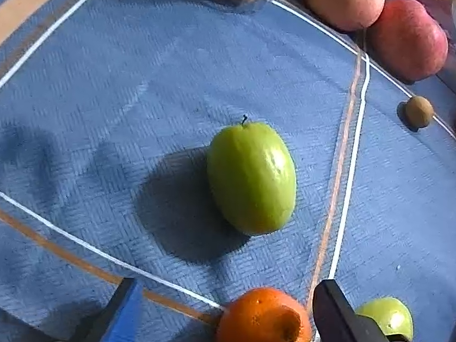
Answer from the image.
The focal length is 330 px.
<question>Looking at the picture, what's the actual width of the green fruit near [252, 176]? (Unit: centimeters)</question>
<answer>Approximately 3.7 cm</answer>
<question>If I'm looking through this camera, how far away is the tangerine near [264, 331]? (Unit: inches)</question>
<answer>Approximately 4.6 in</answer>
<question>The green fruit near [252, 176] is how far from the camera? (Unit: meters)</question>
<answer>Approximately 0.133 m</answer>
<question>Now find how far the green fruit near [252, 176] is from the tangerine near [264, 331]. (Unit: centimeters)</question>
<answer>Approximately 6.0 cm</answer>
